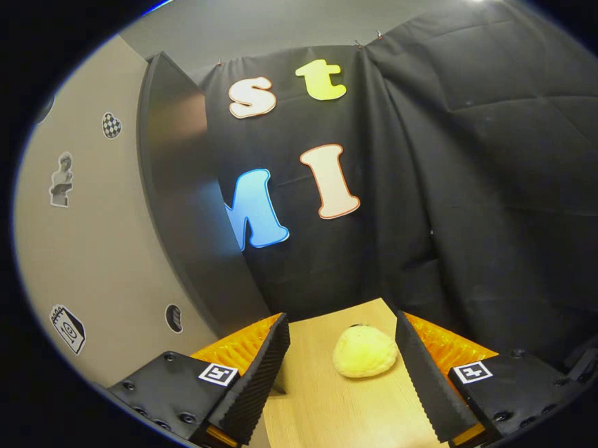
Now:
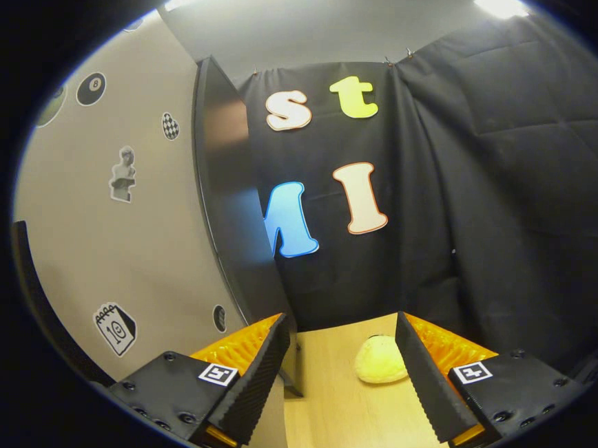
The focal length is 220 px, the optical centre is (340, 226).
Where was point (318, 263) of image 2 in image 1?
[290, 251]
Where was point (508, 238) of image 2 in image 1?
[489, 218]
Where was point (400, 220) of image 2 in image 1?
[373, 202]
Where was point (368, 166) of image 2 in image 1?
[337, 148]
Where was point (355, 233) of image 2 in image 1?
[326, 218]
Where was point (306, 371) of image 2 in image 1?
[287, 366]
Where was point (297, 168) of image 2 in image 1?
[262, 155]
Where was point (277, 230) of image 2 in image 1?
[245, 220]
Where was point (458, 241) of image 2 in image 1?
[436, 222]
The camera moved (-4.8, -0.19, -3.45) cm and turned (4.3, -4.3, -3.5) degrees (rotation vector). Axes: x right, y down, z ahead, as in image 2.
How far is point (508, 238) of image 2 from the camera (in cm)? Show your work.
Same point in image 1: (489, 218)
Lens distortion: too large to triangulate
Depth ≈ 57.1 cm
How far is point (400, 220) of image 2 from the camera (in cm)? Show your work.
Same point in image 1: (373, 202)
Lens distortion: small
With the camera's turn undone = (373, 202) rotated by (-4.3, 4.3, 3.5) degrees = (391, 221)
Disparity in x = 391 - 400 = -9 px, too small to triangulate
Depth ≈ 91.4 cm
